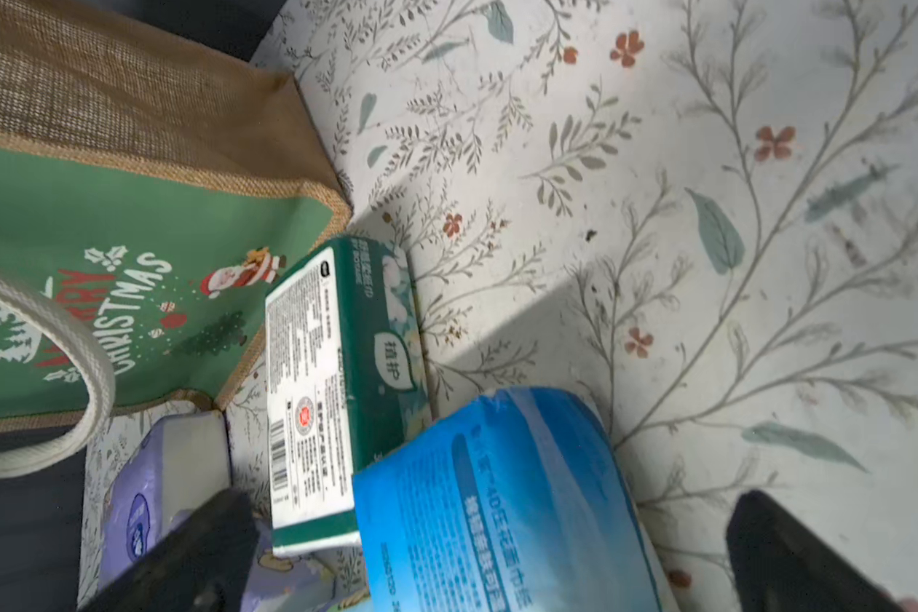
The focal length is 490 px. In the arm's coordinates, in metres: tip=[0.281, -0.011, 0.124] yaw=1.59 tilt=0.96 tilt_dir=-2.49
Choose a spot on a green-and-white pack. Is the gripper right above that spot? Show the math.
Green-and-white pack: pixel (333, 371)
Spot straight below the gripper: (701, 455)
Gap right in the image ≈ -0.155 m
Gap up in the image ≈ 0.028 m
Image right, in the arm's axes = (cos(yaw), sin(yaw)) = (cos(1.59), sin(1.59)) = (-0.019, 1.000)
Image up, in the arm's axes = (-sin(yaw), cos(yaw)) = (-1.000, -0.019)
Move = gap right × image right + gap up × image up = -0.155 × (-0.019, 1.000) + 0.028 × (-1.000, -0.019) = (-0.025, -0.156) m
Target = tip + move = (0.281, -0.011) + (-0.025, -0.156) = (0.256, -0.167) m
Length of the move = √((-0.025)² + (-0.156)²) = 0.158 m
Lined up (within 0.02 m)? 0.158 ≥ 0.02, so no
